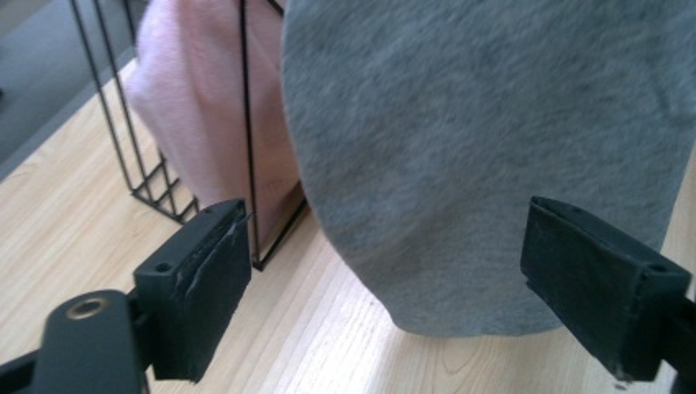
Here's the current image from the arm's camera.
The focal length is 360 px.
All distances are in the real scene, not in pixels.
Input: What's the as-the-crow-flies distance from point x=230, y=196 to point x=220, y=192?
Output: 0.3 in
Input: How far away from the viewer does point x=230, y=196 sit?
A. 14.3 in B. 5.6 in C. 8.9 in
Output: C
Input: Please report the distance between the lens and point x=634, y=258.
A. 2.4 in B. 1.5 in C. 4.0 in
Output: A
Input: Camera-wise, point x=207, y=248 or point x=77, y=33, which is closer?
A. point x=207, y=248 B. point x=77, y=33
Output: A
Input: the depth at point x=168, y=210?
A. 6.1 in B. 12.8 in C. 26.9 in D. 56.5 in
Output: B
Input: What's the as-the-crow-flies distance from point x=266, y=92 to point x=77, y=33?
A. 138.7 in B. 73.8 in
Output: B
Input: What's the as-the-crow-flies distance from point x=634, y=258 to point x=207, y=248?
A. 0.7 in B. 1.5 in C. 3.2 in
Output: C
Input: Can you tell how far point x=220, y=192 is from the camera?
A. 21.0 in B. 8.7 in C. 13.5 in
Output: B
